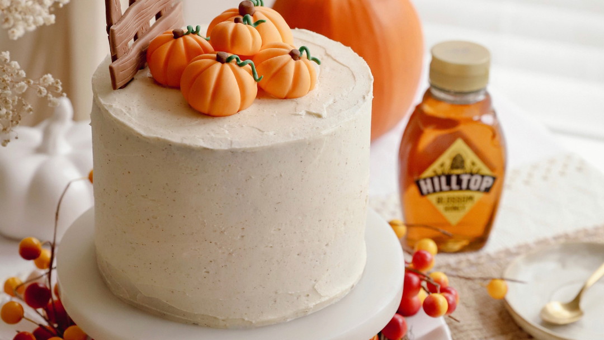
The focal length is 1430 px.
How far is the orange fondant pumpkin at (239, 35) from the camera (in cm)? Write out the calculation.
Edge pixels: (209, 38), (261, 38)
Actual span ≈ 3.1 cm
Span in pixels = 261 - 209 = 52 px
Depth = focal length * actual span / span in pixels = 1430 * 3.1 / 52 = 85.2 cm
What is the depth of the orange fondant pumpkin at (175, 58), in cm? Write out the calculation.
Edge pixels: (200, 26), (152, 78)
Actual span ≈ 4.1 cm
Span in pixels = sqrt((200 - 152)^2 + (78 - 26)^2) = 71 px
Depth = focal length * actual span / span in pixels = 1430 * 4.1 / 71 = 82.6 cm
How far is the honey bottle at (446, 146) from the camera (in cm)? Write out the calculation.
Edge pixels: (451, 40), (451, 253)
Actual span ≈ 15.1 cm
Span in pixels = 253 - 40 = 213 px
Depth = focal length * actual span / span in pixels = 1430 * 15.1 / 213 = 101.4 cm
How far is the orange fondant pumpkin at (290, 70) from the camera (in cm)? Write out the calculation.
Edge pixels: (253, 63), (320, 63)
Actual span ≈ 3.9 cm
Span in pixels = 320 - 253 = 67 px
Depth = focal length * actual span / span in pixels = 1430 * 3.9 / 67 = 83.2 cm
